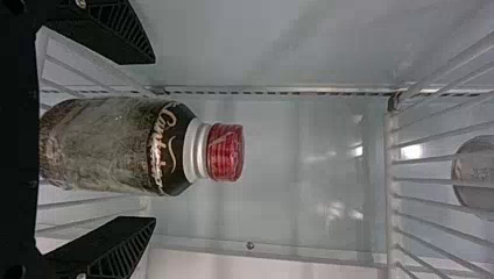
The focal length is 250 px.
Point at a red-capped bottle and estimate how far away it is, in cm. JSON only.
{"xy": [110, 144], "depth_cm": 14.7}
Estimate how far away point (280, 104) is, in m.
0.312
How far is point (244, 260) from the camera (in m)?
0.287
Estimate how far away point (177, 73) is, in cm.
25.5
